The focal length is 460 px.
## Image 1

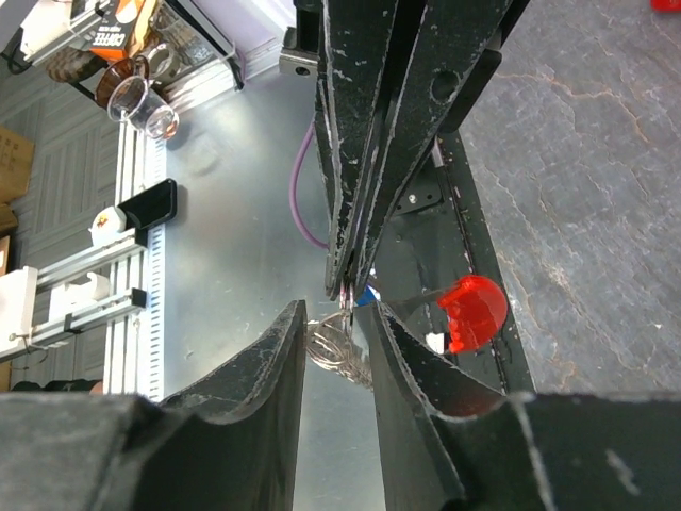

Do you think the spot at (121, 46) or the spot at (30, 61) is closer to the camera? the spot at (121, 46)
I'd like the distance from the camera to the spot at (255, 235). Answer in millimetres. roughly 681 mm
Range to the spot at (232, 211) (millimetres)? roughly 717 mm
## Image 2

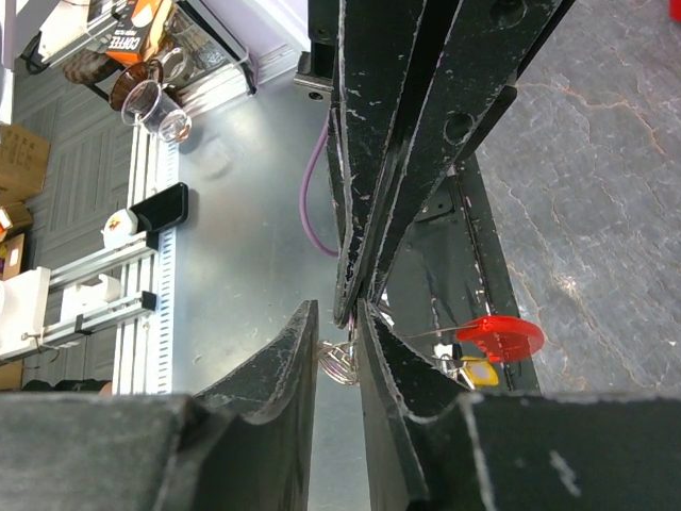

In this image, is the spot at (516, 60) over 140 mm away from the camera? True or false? false
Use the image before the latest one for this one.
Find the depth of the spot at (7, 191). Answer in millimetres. roughly 2528 mm
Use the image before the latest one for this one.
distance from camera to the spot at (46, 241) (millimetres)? roughly 2325 mm
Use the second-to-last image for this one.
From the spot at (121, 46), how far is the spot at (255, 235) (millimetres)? roughly 552 mm
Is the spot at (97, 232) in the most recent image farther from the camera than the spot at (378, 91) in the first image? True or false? true
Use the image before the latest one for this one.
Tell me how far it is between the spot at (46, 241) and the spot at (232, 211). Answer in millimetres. roughly 2087 mm
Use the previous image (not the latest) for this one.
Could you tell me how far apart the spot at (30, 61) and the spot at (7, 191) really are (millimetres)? roughly 1721 mm
